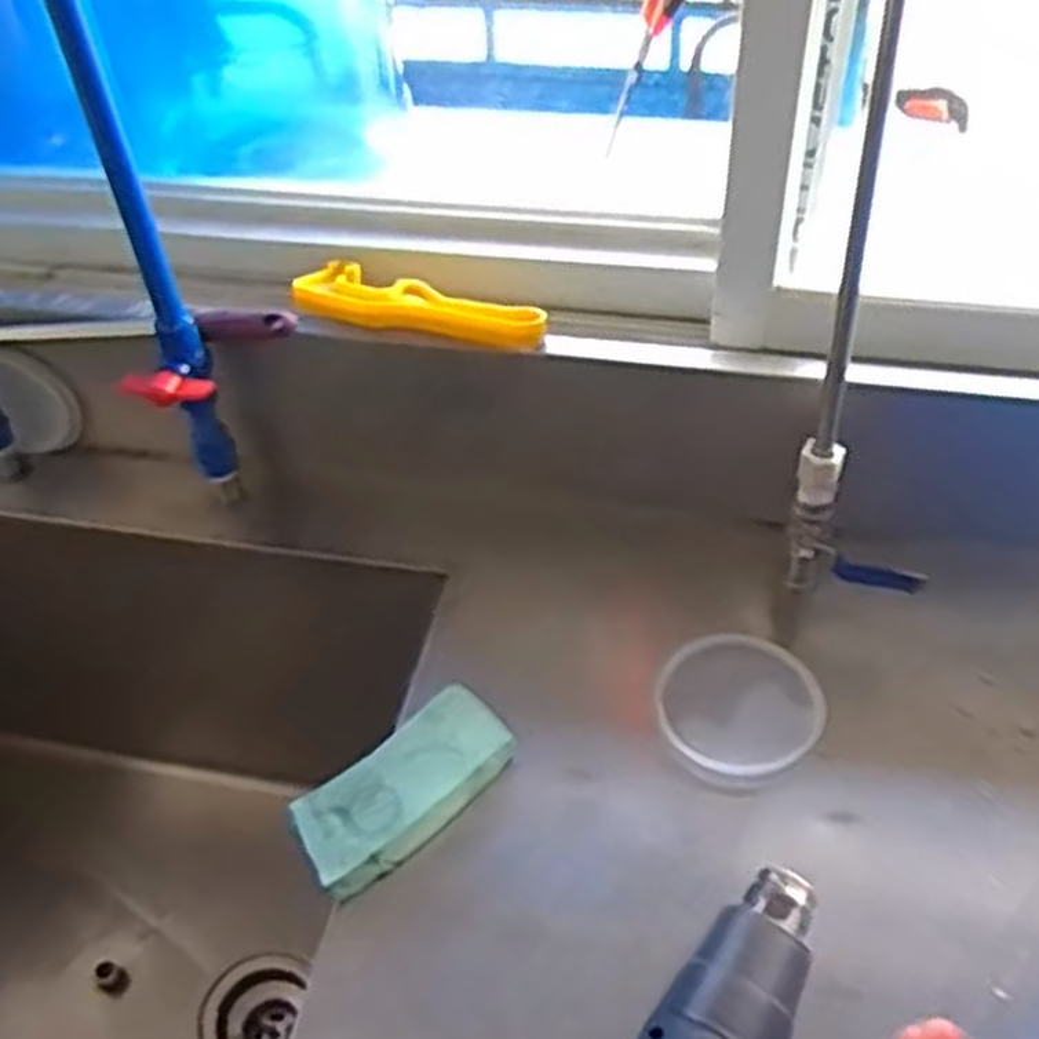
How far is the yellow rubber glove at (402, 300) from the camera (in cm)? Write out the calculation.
Edges: (293, 279), (544, 340)
Physical span ≈ 19.2 cm
Span in the image = √((544 - 293)² + (340 - 279)²) = 258 px
Focal length ≈ 1090 px
Depth = focal length · physical span / span in the image = 1090 · 19.2 / 258 = 81.1 cm
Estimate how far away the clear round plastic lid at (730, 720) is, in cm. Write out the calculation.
Edges: (655, 708), (827, 708)
Physical span ≈ 11.6 cm
Span in the image = 827 - 655 = 172 px
Depth = focal length · physical span / span in the image = 1090 · 11.6 / 172 = 73.5 cm
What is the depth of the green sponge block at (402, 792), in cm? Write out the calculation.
Edges: (309, 862), (501, 719)
Physical span ≈ 15.4 cm
Span in the image = √((501 - 309)² + (862 - 719)²) = 239 px
Depth = focal length · physical span / span in the image = 1090 · 15.4 / 239 = 70.2 cm
